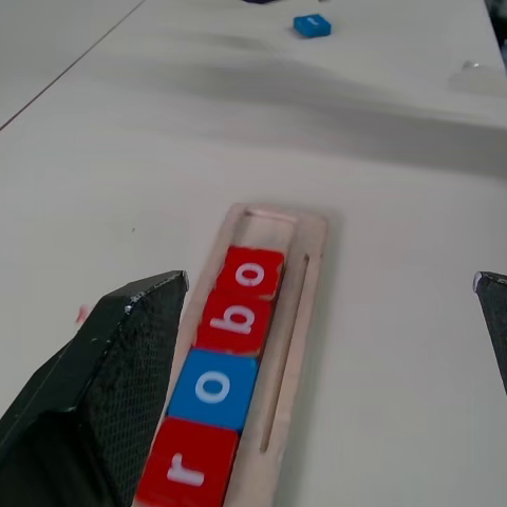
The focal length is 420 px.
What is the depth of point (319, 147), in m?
0.289
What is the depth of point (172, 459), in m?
0.152
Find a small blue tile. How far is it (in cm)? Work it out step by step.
Position in the image: (313, 25)
Edge pixels: (293, 28), (329, 24)
Apparent size = sqrt((329 - 293)^2 + (28 - 24)^2) = 36 px
True size ≈ 3.5 cm
Depth = focal length * true size / apparent size = 420 * 3.5 / 36 = 40.8 cm
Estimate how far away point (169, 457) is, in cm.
15.2
